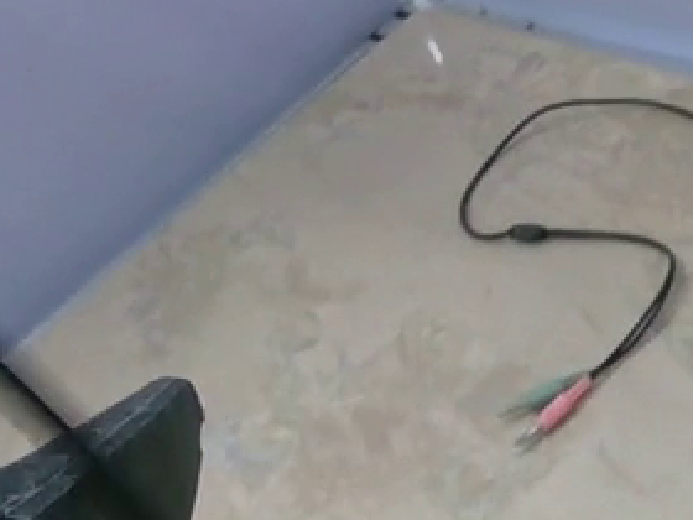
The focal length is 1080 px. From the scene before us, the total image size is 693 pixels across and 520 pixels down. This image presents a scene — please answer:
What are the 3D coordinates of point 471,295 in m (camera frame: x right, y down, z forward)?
(0.070, 0.020, 0.588)

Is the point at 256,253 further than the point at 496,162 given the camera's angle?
Yes

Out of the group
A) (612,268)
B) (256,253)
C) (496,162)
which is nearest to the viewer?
(612,268)

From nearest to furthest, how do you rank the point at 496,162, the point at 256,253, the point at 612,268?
the point at 612,268
the point at 496,162
the point at 256,253

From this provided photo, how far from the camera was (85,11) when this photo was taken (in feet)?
2.559

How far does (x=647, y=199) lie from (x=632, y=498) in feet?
0.620

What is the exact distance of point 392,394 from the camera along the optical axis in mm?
564

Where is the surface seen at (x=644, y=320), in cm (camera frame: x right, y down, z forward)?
(14.7, 3.0, 51.3)

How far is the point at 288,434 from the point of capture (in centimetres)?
58.1

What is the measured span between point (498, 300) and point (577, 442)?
111 mm

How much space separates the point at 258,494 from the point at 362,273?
0.151 metres

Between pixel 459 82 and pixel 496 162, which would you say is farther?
pixel 459 82

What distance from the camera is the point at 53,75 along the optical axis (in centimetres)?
78.1

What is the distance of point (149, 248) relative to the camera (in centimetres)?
77.7

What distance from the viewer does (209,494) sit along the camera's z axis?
1.895 feet

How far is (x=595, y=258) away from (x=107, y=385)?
1.025 feet

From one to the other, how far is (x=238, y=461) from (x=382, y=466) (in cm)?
9.0

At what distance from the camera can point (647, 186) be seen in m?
0.583

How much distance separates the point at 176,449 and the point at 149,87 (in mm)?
706

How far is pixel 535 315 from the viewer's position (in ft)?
1.817

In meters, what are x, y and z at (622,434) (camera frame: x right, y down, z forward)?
(0.127, 0.080, 0.478)

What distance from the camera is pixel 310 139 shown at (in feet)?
2.557
